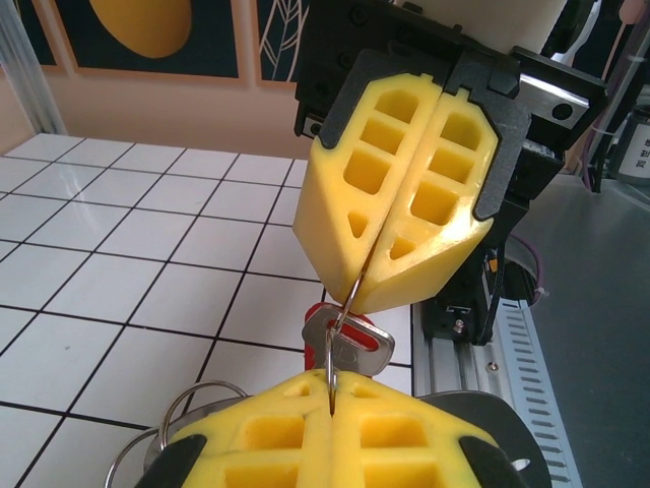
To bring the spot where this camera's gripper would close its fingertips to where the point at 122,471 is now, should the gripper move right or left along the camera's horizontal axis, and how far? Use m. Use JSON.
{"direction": "left", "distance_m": 0.159}

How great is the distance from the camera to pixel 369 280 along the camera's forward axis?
0.307 feet

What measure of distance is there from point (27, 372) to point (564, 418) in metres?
0.495

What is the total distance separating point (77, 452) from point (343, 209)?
349 millimetres

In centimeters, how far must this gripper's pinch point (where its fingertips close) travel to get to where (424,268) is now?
3.7

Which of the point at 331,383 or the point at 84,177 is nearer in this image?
the point at 331,383

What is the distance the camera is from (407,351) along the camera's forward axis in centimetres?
40.5

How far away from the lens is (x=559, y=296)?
18.51 inches

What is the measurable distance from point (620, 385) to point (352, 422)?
433 mm

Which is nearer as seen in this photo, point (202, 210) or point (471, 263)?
point (471, 263)

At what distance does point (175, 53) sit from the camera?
69.3 cm

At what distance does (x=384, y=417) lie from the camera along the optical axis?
72 millimetres

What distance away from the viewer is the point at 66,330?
41.2 cm

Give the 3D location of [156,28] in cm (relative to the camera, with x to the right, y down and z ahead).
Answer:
(-28.0, -36.6, 67.1)

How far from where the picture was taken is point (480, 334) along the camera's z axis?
40.8 centimetres

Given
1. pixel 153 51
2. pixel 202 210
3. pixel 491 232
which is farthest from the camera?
pixel 153 51

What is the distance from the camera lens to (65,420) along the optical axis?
0.341 metres

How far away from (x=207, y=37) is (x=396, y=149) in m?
0.681

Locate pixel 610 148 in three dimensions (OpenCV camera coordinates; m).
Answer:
(0.472, -0.159, 0.652)

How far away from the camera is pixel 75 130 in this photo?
81.3cm

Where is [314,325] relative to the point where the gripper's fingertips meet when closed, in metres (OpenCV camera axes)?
(-0.004, -0.013, 0.014)

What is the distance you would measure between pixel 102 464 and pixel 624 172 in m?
0.802

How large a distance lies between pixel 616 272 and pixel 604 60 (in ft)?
1.071

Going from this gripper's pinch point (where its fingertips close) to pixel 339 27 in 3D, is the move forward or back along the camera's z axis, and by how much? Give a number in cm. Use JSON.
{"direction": "forward", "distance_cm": 3.7}

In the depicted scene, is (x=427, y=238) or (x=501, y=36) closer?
(x=427, y=238)

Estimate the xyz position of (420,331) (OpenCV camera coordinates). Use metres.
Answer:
(0.103, 0.090, 0.424)

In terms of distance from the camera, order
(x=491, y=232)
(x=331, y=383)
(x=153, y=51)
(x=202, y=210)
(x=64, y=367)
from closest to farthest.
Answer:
(x=331, y=383) → (x=491, y=232) → (x=64, y=367) → (x=202, y=210) → (x=153, y=51)
